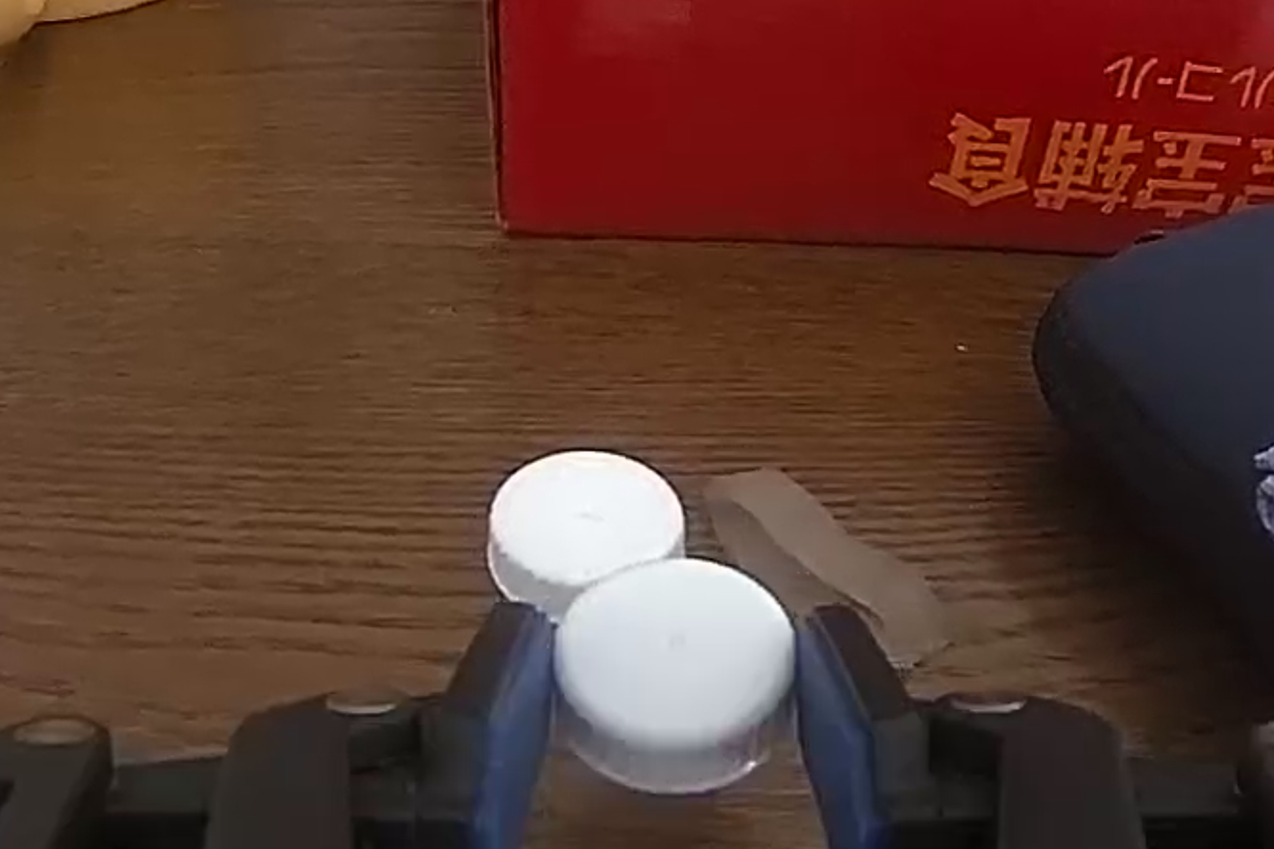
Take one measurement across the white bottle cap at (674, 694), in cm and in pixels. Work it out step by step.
Actual span ≈ 2.4 cm
Edge pixels: (674, 559), (674, 792)
Span in the image = 792 - 559 = 233 px
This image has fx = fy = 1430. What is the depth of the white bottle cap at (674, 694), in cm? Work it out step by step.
Depth = focal length * actual span / span in the image = 1430 * 2.4 / 233 = 14.7 cm
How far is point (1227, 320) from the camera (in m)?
0.214
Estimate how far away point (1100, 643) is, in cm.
20.7
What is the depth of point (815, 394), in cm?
25.4
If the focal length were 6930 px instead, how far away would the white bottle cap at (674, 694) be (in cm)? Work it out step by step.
Depth = focal length * actual span / span in the image = 6930 * 2.4 / 233 = 71.4 cm
